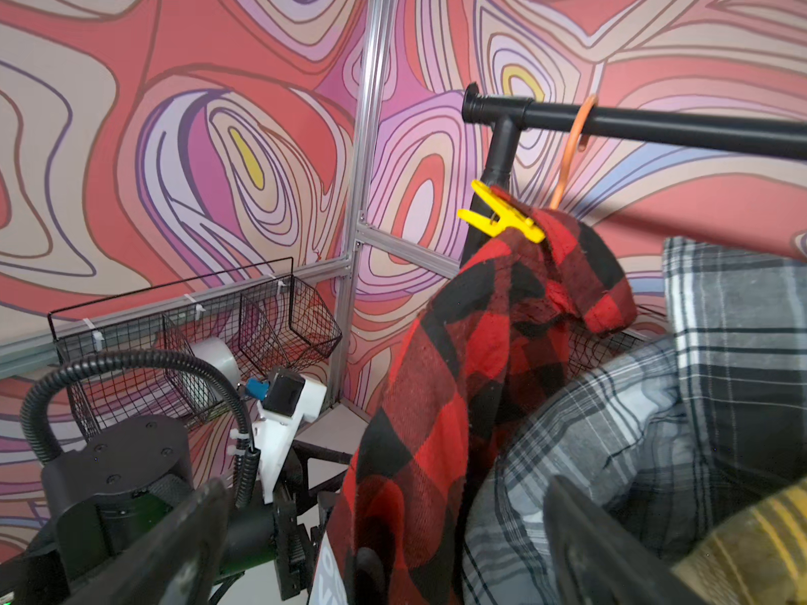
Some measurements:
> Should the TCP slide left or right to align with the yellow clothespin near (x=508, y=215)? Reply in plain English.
Measured against the claw, the yellow clothespin near (x=508, y=215) lies right.
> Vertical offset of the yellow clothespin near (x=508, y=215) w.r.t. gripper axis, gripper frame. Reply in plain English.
From the hand camera's perspective, the yellow clothespin near (x=508, y=215) is offset from the gripper centerline by 3.9cm up.
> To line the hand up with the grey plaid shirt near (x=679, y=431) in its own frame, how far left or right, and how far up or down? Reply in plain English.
To line the gripper up with the grey plaid shirt near (x=679, y=431) in its own frame, it should move 16.5cm right and 6.0cm down.
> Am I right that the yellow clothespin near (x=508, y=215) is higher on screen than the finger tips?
Yes.
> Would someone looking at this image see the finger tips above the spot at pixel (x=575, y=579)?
Yes.
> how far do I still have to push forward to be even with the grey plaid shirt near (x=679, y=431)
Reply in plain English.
The axial distance from the jaws to the grey plaid shirt near (x=679, y=431) is 8.1cm.
